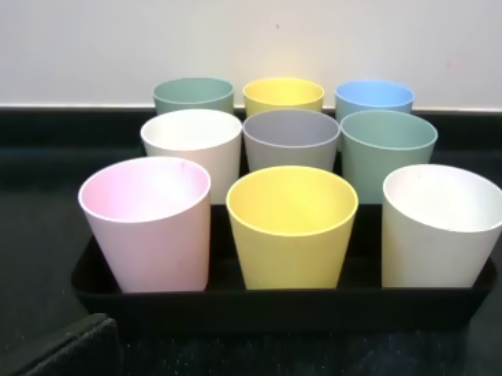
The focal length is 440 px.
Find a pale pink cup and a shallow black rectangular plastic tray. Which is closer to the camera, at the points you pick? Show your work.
Pale pink cup: at (148, 223), depth ≈ 23.7 cm
Shallow black rectangular plastic tray: at (290, 304), depth ≈ 26.8 cm
Depths: 23.7 < 26.8
Closer to the camera: pale pink cup
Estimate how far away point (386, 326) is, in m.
0.288
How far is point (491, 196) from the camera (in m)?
0.271
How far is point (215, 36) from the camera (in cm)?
44.2
